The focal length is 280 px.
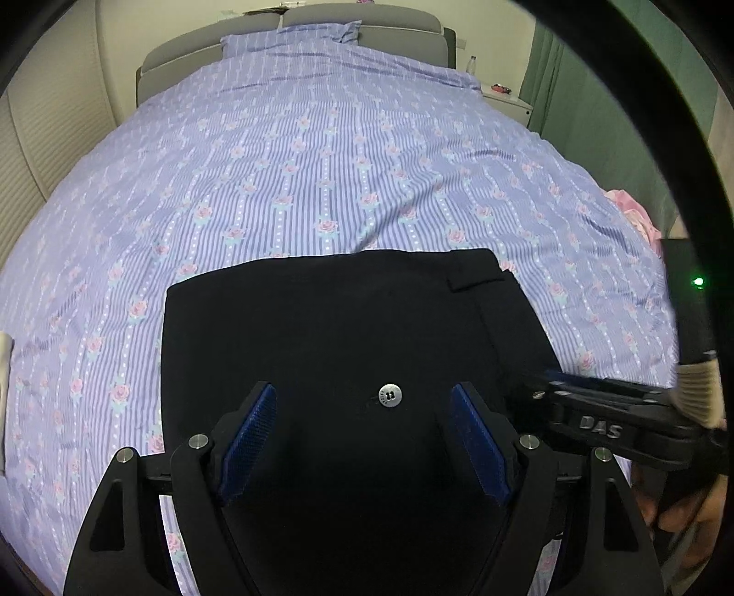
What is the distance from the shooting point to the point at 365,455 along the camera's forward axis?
0.540 feet

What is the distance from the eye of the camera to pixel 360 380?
0.639 ft

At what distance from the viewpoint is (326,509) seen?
14.3 cm

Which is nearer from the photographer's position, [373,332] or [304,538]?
[304,538]

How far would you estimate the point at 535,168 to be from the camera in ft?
1.33

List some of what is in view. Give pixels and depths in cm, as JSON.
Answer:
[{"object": "bed", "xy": [321, 161], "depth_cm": 35.7}, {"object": "silver button", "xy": [391, 394], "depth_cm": 18.8}, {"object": "black pants", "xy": [330, 339], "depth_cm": 21.1}]

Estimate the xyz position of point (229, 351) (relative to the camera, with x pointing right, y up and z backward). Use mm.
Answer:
(-101, -30, -199)

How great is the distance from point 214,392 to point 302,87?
0.85 m

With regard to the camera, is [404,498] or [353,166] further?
[353,166]

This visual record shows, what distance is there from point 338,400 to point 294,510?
82 mm

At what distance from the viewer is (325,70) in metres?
0.74

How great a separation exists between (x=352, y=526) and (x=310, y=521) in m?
0.03

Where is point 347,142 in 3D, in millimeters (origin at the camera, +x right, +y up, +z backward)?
(-23, 269, -394)

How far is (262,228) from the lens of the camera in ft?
0.91

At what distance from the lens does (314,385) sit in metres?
0.19

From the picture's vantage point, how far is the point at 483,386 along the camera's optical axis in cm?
19.4

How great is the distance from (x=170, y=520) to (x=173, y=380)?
111 millimetres

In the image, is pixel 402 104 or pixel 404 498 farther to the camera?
pixel 402 104
